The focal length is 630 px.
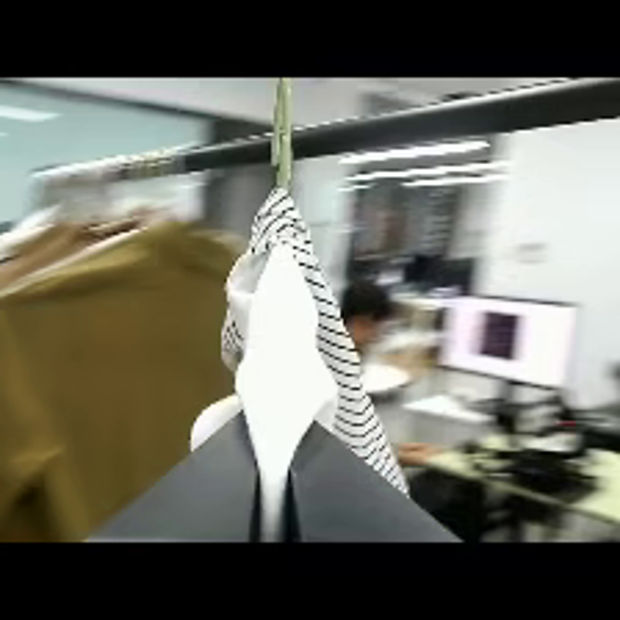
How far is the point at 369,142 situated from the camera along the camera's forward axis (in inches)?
21.87

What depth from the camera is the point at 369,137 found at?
55.3cm

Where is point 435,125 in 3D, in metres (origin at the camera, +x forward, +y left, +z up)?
(0.510, -0.134, 0.175)

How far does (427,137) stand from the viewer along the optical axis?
0.517 m

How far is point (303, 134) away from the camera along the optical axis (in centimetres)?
59.6

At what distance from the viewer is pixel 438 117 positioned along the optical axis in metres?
0.508

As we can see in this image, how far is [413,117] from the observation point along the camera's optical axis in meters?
0.521

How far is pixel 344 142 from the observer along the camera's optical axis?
0.570m

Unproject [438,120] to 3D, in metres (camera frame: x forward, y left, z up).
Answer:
(0.508, -0.136, 0.179)

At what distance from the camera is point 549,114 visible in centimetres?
45.2

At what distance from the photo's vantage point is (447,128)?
505mm
